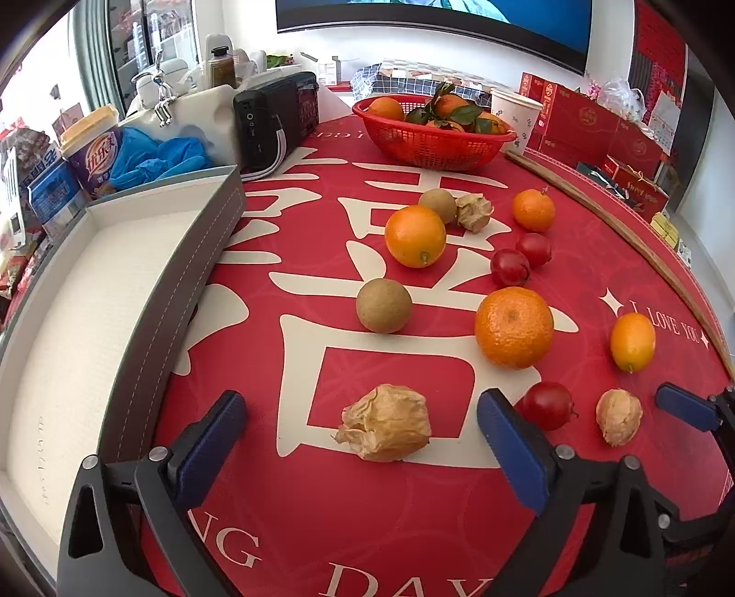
What's the depth of the husked physalis near (385,423) in this frame? Roughly is fine. Don't use digits.
nine centimetres
What depth would a depth sensor at the camera report for the spot at (478,498)? Roughly is fine. Don't use digits.
nine centimetres
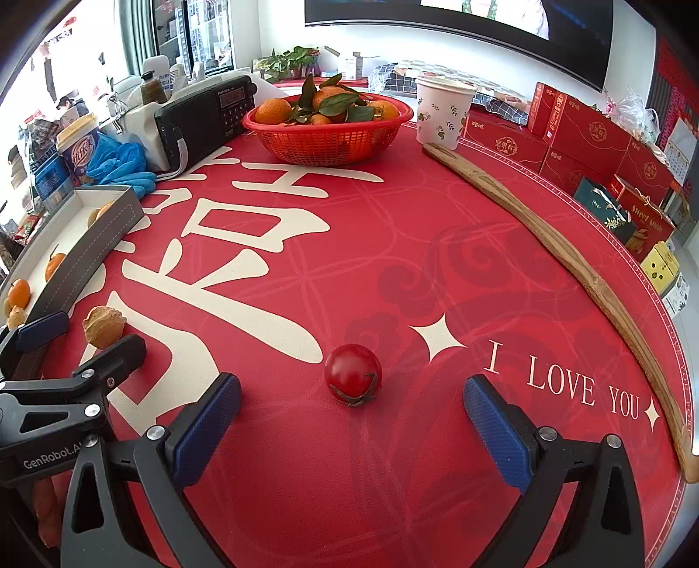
What's the depth of the tomato near (353,374) in this frame? Roughly is fine. Don't use digits.
ten centimetres
What depth would a depth sensor at the camera report for the spot at (353,280)? Roughly is fine. Don't use digits.
fifteen centimetres
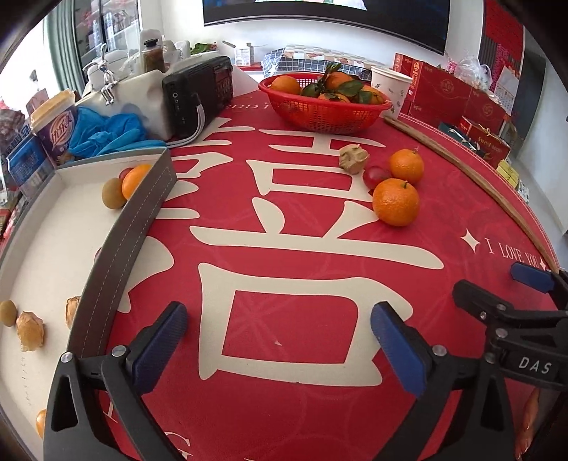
What's the depth of the spot at (427,192) in this frame? Roughly is fine. Don't use digits.
eighteen centimetres
What depth would a depth sensor at the camera report for the spot at (327,203)? Roughly is fine. Don't use digits.
sixteen centimetres
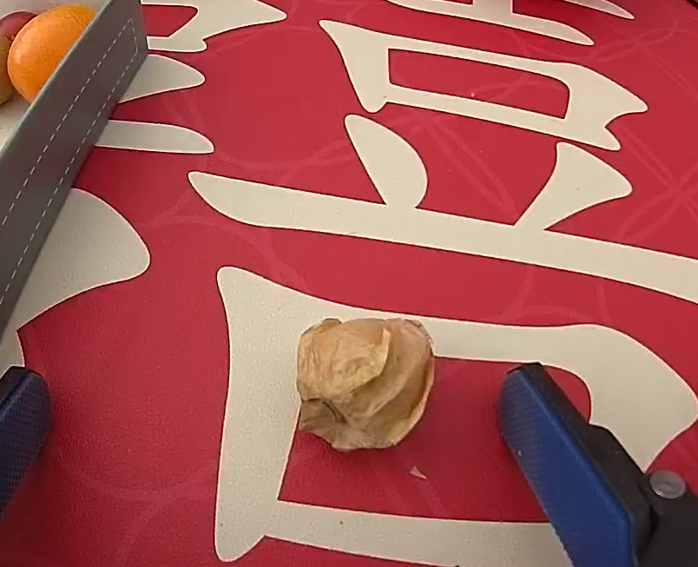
What's the depth of the tray near (78,115) in this frame? Roughly is fine. Don't use digits.
thirteen centimetres
What depth would a depth sensor at the camera report for the loose husk fruit near (365,384)? Roughly is fine. Don't use digits.
nine centimetres
